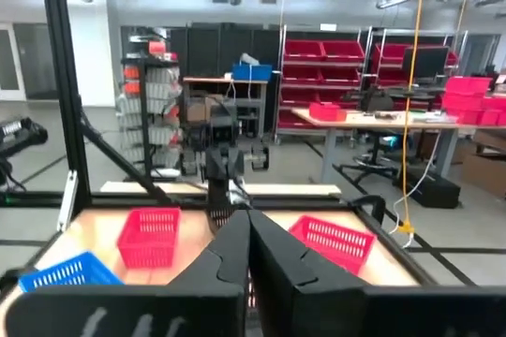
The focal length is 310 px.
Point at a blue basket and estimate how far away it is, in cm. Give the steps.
Position in the image: (247, 73)
Edge pixels: (232, 71), (271, 73)
Apparent size = sqrt((271 - 232)^2 + (73 - 71)^2) = 39 px
Real size ≈ 51.3 cm
Depth = focal length * real size / apparent size = 310 * 51.3 / 39 = 407.8 cm
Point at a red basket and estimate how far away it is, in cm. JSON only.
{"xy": [150, 234], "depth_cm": 64.8}
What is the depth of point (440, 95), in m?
3.072
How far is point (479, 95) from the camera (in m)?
2.293
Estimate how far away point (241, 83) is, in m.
4.066
